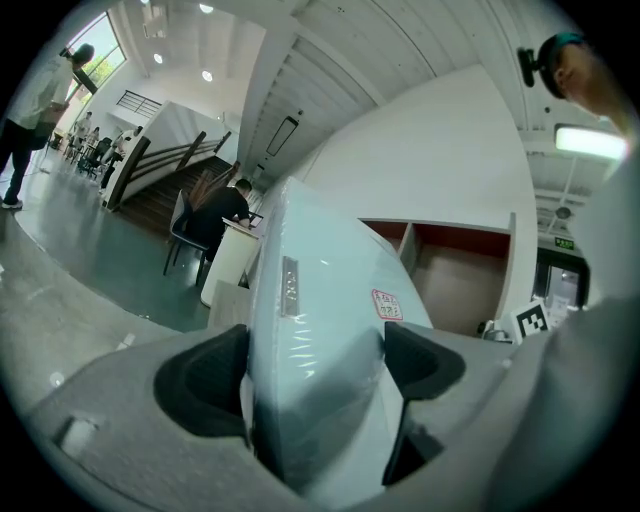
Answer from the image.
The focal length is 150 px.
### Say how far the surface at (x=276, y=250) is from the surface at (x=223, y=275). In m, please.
1.339 m

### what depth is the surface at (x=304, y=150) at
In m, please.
2.594 m

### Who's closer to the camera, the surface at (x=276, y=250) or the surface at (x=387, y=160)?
the surface at (x=276, y=250)

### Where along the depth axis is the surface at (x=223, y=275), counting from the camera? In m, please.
1.156 m

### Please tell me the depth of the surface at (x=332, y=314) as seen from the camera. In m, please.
0.092 m

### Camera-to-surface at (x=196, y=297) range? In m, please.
1.094 m

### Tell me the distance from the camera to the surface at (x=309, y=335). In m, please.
0.075 m

